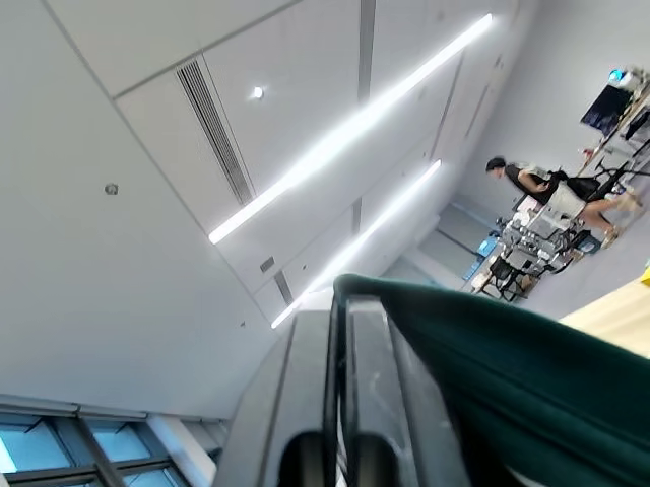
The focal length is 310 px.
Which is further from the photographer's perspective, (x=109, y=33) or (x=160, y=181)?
(x=160, y=181)

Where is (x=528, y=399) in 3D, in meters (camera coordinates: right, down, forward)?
(0.060, 0.041, 0.094)

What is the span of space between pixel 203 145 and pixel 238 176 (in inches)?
12.78

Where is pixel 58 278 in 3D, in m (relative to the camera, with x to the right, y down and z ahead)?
(-1.490, 0.073, 1.674)

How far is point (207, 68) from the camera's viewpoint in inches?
63.67

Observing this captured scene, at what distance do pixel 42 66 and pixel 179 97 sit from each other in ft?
1.801

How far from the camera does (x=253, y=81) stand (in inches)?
71.66

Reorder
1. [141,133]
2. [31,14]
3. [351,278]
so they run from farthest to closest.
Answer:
[141,133]
[31,14]
[351,278]

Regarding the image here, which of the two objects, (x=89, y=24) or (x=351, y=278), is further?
(x=89, y=24)

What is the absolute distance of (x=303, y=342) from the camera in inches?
2.88

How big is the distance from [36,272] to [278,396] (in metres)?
2.146

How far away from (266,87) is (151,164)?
82.6 cm

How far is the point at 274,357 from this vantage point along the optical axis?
7.2 centimetres

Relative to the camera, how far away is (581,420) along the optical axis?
9.4 centimetres

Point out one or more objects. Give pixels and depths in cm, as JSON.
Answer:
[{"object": "white panelled ceiling", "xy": [112, 90], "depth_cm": 139.7}, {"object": "slotted air vent", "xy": [213, 132], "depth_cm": 183.0}]

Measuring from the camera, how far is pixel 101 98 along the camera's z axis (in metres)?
1.383

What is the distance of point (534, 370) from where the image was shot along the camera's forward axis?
101mm

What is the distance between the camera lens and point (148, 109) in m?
1.534
